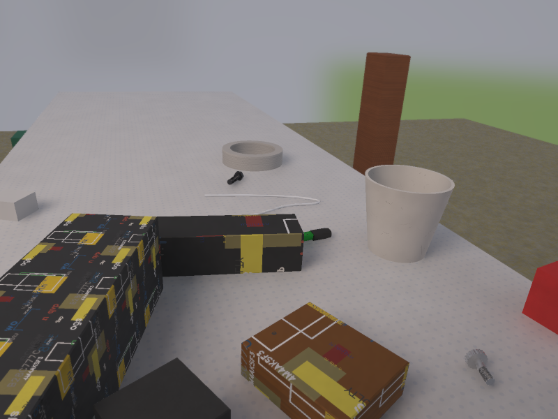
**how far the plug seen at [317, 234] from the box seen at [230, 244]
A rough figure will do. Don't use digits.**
One hundred sixteen millimetres.

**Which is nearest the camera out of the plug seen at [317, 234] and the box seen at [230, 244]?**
The box.

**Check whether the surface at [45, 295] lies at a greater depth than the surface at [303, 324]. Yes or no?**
No.

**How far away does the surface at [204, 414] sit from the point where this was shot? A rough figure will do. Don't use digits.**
One hundred ninety-two millimetres.

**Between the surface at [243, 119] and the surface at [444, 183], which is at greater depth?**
The surface at [243, 119].

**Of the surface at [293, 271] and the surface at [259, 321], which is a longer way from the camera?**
The surface at [293, 271].

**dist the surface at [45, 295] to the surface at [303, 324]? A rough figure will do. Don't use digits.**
One hundred fifty-seven millimetres.

